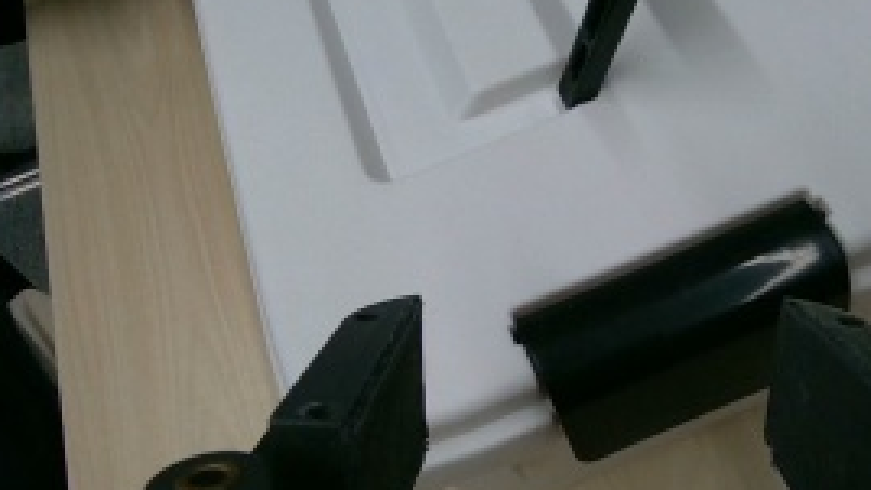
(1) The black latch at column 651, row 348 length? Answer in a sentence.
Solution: It's about 2.6 inches long.
